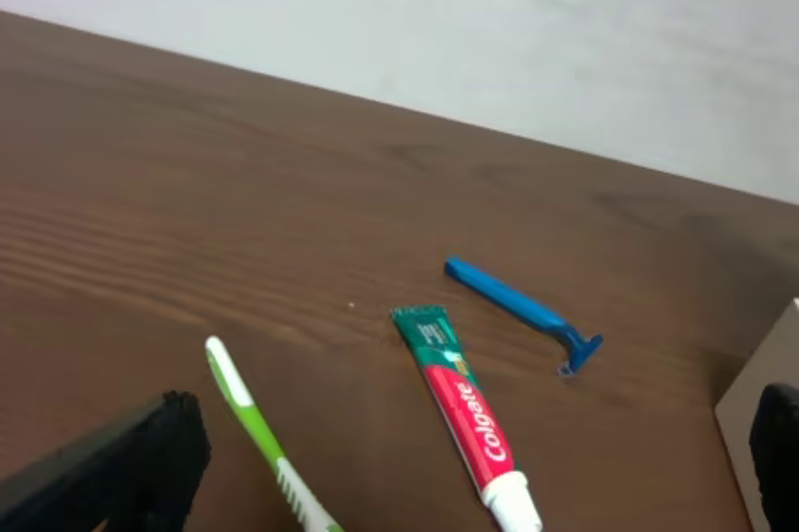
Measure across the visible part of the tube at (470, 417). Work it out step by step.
Actual size ≈ 2.1 cm
Edges: (450, 428), (488, 409)
Apparent size = √((488 − 450)² + (428 − 409)²) = 42 px
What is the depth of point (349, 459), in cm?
26.4
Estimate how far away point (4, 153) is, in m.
0.387
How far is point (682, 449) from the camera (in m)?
0.317
